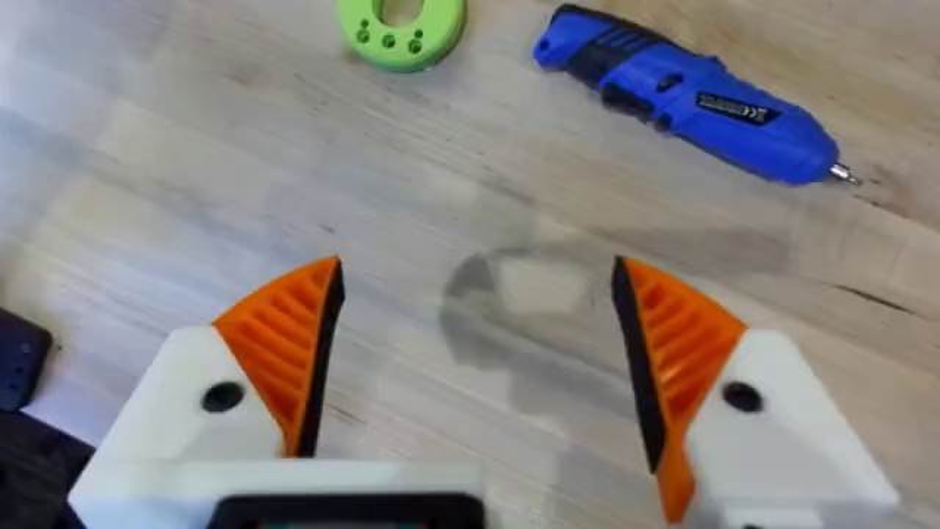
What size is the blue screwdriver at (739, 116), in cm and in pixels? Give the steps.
True span ≈ 22.1 cm
Opposite edges: (548, 29), (848, 167)
Span in the image = √((848 − 548)² + (167 − 29)²) = 330 px
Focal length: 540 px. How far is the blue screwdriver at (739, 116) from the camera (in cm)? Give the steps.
Depth = focal length × true span / span in the image = 540 × 22.1 / 330 = 36.2 cm
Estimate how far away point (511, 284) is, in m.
0.39
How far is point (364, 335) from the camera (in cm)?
40.8
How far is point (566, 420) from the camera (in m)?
0.39
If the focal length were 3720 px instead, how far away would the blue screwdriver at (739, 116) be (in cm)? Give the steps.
Depth = focal length × true span / span in the image = 3720 × 22.1 / 330 = 249.1 cm
